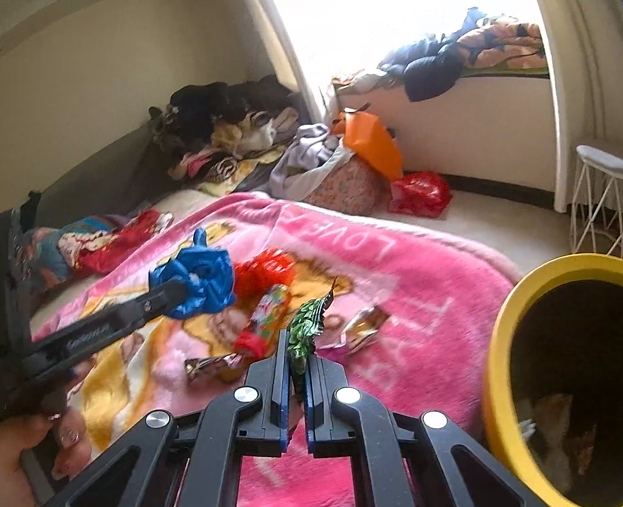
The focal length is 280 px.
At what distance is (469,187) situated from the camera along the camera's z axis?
4.527 ft

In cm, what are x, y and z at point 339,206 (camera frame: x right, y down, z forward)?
(15.0, -24.8, 149.3)

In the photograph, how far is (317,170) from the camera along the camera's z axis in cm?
141.4

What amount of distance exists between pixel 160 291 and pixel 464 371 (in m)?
0.248

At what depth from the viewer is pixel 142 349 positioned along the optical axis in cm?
32.0

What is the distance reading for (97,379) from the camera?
302mm

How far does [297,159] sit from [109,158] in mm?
1529

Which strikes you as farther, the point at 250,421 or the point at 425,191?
the point at 425,191

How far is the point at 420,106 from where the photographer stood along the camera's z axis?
1.305 metres

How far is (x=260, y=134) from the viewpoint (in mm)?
1644

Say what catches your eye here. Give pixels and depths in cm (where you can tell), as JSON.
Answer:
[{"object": "shiny brown wrapper", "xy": [214, 366], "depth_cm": 25.7}, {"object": "white stool", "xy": [610, 187]}, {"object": "green wrapper", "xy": [306, 325], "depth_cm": 10.6}, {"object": "yellow bin", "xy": [500, 335], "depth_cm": 17.8}, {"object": "pink blanket", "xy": [412, 298], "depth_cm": 28.3}, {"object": "red snack packet", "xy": [262, 323], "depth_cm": 28.8}]

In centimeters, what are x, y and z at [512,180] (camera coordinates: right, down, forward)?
(103.5, -38.6, 114.6)

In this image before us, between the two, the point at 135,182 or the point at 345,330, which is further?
the point at 135,182

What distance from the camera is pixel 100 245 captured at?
1061 millimetres

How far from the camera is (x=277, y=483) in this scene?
157 millimetres

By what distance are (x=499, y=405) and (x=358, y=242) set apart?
289 mm

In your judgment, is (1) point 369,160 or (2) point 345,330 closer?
(2) point 345,330

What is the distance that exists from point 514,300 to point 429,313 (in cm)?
8.9
